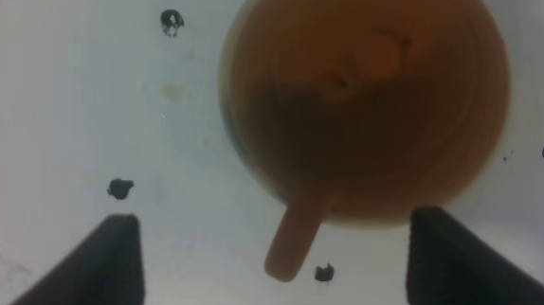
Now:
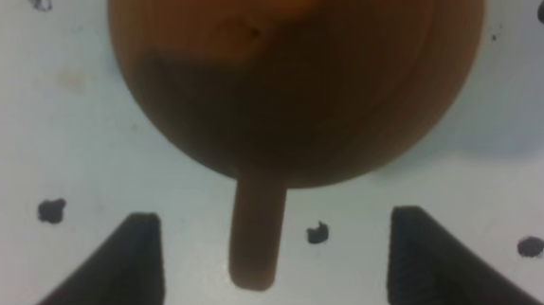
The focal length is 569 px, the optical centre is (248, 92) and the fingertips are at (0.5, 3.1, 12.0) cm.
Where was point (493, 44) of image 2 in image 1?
[503, 164]
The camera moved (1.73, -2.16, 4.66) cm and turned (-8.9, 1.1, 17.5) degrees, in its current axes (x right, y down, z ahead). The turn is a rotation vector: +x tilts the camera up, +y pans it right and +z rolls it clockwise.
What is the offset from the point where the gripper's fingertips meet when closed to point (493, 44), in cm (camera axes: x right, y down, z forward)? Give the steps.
In image 1: (503, 164)
Lens distortion: small
Without the rotation = (503, 164) rotated by (8.9, -1.1, -17.5) degrees = (487, -1)
Parallax in y = -1 - 44 = -45 px
Pixels from centre = -1 - 92 = -93 px
Depth = (focal length · move down - pixels from centre · move ahead) / parallax = (569 · (-2.16) - (-93) · 4.66) / (-45) = (-1229.04 - (-433.38)) / (-45) = -795.66 / (-45) = 17.7 cm
Right of the camera = (x - centre x) · depth / focal length = (493 - 248) · 17.7 / 569 = 7.6 cm
Down from the camera = (y - centre y) · depth / focal length = (44 - 92) · 17.7 / 569 = -1.5 cm
From the fingertips = (right, down, depth) - fingertips = (7.6, -1.5, 17.7) - (0.5, 3.1, 12.0) = (7.1, -4.6, 5.7) cm
Would the fingertips close on that exact spot? no
